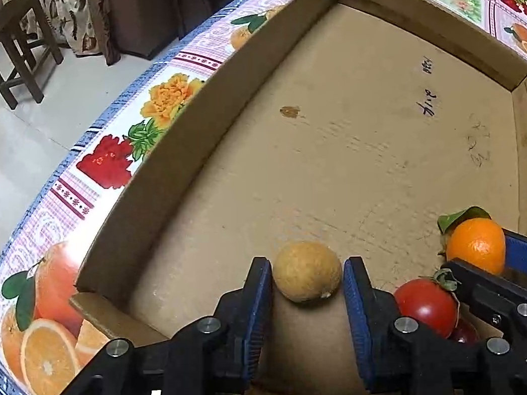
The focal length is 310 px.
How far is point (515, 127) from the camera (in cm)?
22.2
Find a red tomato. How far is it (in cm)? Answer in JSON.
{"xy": [425, 304], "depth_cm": 10.8}
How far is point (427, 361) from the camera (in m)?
0.06
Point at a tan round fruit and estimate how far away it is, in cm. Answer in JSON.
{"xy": [306, 271], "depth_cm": 11.0}
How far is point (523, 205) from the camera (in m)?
0.18
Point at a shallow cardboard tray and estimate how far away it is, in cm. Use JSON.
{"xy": [372, 138], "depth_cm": 18.1}
